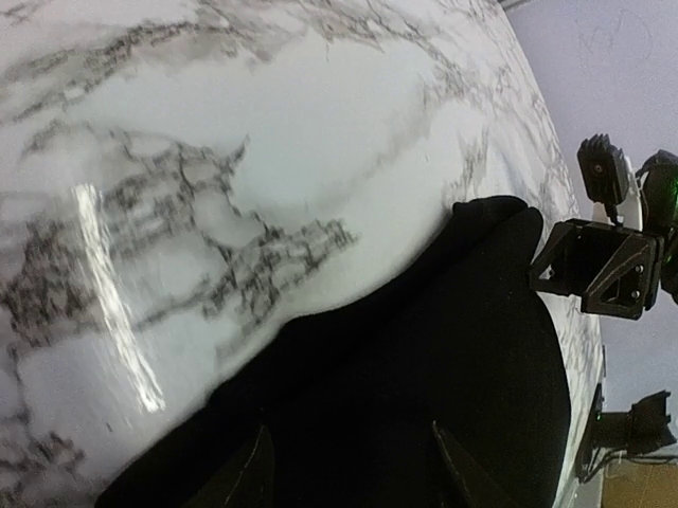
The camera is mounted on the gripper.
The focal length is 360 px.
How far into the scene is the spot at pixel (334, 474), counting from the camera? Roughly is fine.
11 cm

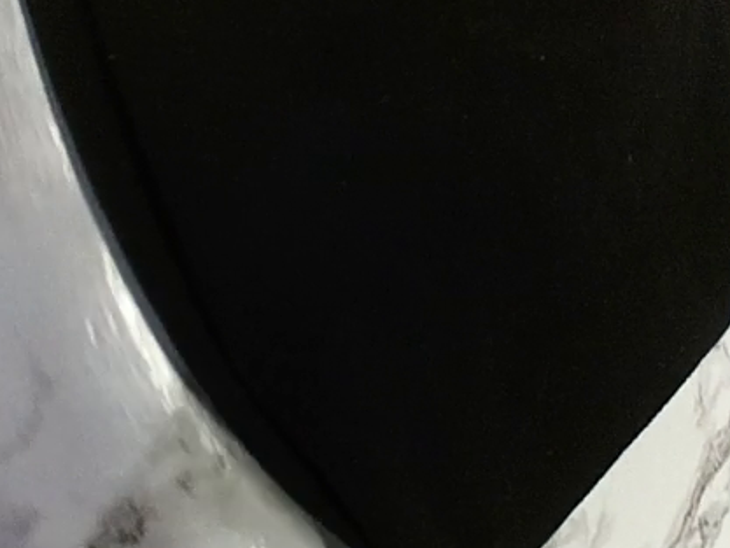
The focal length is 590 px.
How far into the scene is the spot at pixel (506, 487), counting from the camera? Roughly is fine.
11 cm

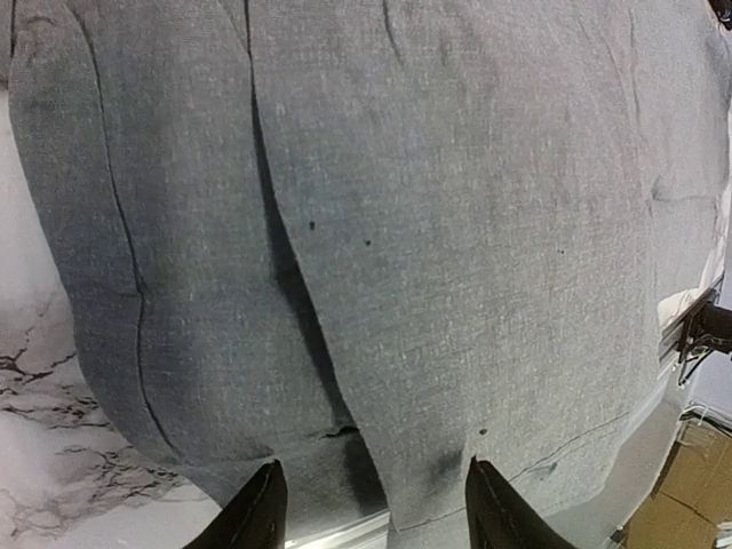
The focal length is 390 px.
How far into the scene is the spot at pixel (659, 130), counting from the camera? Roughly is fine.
21 cm

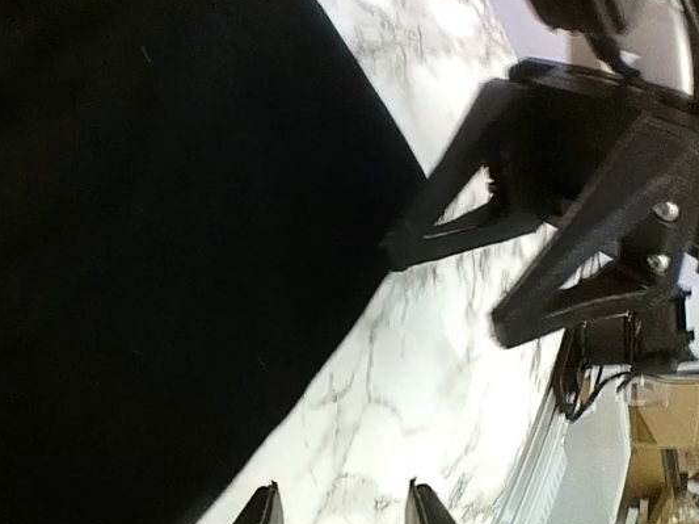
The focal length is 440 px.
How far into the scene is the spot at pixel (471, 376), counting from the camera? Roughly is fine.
28 cm

